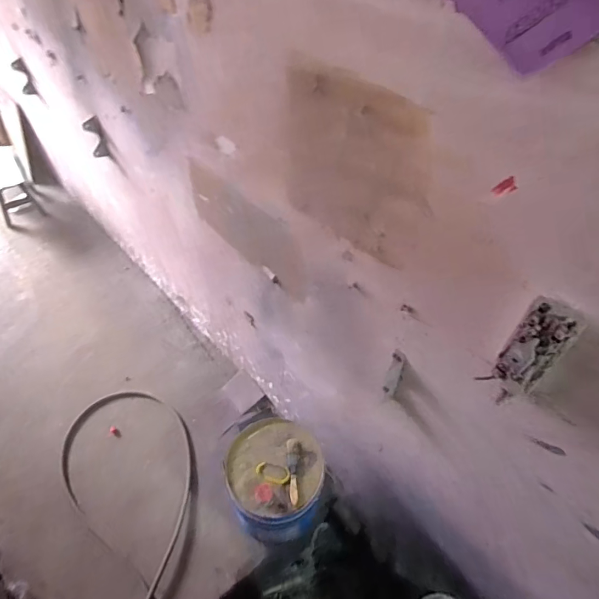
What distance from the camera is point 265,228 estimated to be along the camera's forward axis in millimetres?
979

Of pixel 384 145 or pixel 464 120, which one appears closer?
pixel 464 120

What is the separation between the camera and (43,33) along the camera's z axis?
1.470 metres

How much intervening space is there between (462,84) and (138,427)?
5.122 ft

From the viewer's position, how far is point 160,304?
2012 mm

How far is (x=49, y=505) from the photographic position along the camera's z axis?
143.8 cm

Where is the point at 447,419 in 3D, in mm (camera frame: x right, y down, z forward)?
(291, 235, 835)

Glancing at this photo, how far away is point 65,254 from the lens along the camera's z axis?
218.1 centimetres

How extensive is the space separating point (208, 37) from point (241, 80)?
106 millimetres

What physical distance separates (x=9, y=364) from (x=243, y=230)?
4.617ft

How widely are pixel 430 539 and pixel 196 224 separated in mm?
1153

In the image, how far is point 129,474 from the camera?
1.490 m

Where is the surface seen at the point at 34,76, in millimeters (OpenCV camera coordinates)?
(-1154, -970, 1855)

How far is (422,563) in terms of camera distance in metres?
1.323

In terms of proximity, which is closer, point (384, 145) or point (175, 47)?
point (384, 145)

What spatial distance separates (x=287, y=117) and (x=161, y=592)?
135.4cm

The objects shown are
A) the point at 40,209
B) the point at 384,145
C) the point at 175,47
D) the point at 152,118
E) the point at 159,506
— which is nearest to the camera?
the point at 384,145

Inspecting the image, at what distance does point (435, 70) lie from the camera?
1.579 ft

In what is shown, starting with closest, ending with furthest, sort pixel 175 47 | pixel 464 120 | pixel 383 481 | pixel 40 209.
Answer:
pixel 464 120 < pixel 175 47 < pixel 383 481 < pixel 40 209

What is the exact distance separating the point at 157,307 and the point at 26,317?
588mm

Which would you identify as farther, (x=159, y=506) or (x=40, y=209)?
(x=40, y=209)

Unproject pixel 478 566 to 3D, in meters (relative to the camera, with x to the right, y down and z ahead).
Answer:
(0.461, 0.688, 1.098)

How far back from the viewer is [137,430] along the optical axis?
5.243ft
